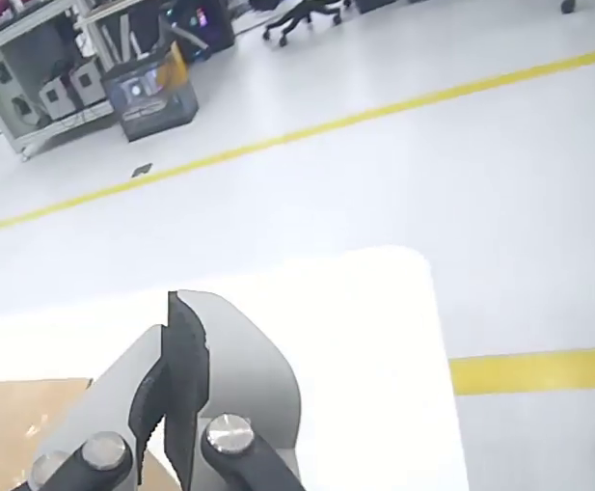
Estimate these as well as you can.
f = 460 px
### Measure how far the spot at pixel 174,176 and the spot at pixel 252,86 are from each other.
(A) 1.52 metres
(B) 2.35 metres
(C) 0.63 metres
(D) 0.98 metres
D

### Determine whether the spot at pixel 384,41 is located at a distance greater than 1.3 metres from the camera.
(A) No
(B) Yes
B

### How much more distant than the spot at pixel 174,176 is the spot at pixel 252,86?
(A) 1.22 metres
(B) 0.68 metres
B

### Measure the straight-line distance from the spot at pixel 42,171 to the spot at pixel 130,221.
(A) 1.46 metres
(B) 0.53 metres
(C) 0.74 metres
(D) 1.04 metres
A

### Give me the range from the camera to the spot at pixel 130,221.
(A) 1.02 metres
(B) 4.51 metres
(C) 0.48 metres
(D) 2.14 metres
D

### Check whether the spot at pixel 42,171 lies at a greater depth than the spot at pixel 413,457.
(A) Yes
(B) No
A

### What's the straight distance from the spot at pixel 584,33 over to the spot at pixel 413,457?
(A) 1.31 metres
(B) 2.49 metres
B

